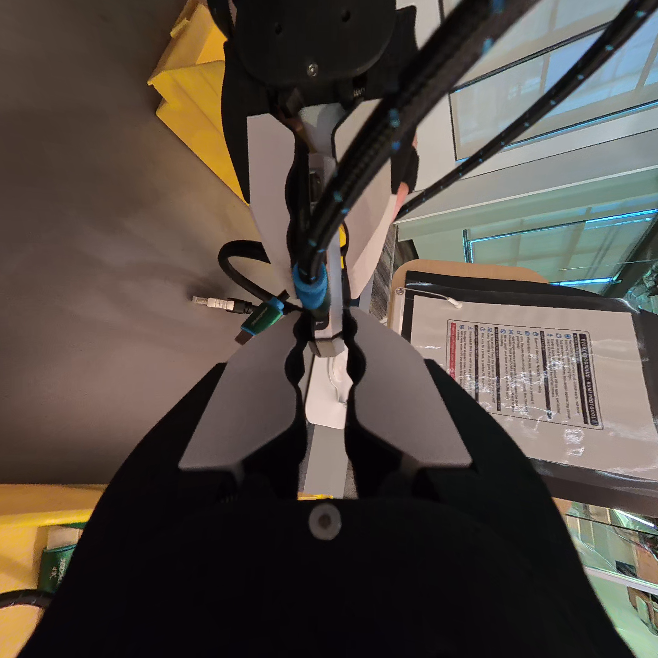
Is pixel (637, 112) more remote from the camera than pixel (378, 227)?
Yes
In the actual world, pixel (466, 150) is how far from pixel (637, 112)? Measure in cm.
~129.4 centimeters
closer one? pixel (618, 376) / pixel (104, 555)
Pixel (104, 555)
